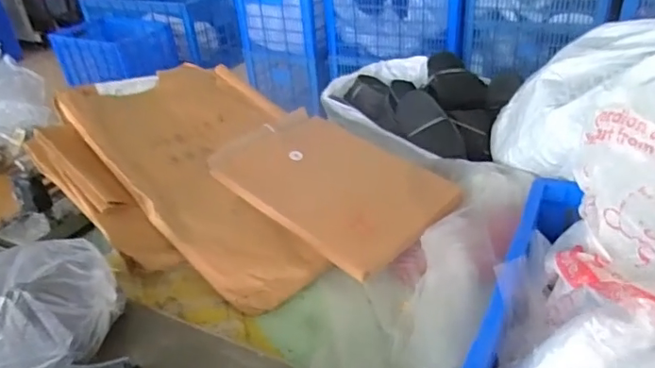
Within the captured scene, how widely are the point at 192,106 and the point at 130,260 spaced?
1.171ft

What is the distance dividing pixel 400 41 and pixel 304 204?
171.6 cm

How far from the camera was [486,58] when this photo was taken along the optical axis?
7.513 ft

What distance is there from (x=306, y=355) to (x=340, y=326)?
5.7 cm

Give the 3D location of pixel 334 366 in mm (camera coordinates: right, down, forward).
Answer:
(8, 223, 622)

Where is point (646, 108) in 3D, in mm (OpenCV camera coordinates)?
(382, -90, 634)

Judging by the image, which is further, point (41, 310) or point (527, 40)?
point (527, 40)

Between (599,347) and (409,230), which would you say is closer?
(599,347)

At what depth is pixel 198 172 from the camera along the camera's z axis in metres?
0.85

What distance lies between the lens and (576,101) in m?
0.78

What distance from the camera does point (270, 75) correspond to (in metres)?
2.77

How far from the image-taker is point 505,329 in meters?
0.63

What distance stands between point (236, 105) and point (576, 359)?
0.73 meters

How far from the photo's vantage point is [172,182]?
2.713ft

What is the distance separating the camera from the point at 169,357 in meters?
0.62

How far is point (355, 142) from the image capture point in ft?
3.05

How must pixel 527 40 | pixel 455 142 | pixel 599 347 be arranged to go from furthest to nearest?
pixel 527 40 > pixel 455 142 > pixel 599 347

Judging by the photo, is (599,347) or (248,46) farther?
(248,46)

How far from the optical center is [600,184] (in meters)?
0.61

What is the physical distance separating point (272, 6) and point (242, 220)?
1952mm

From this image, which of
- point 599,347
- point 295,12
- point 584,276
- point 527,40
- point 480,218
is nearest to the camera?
point 599,347

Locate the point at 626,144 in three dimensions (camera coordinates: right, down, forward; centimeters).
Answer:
(34.2, -4.3, 60.1)

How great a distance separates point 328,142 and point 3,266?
52.7cm
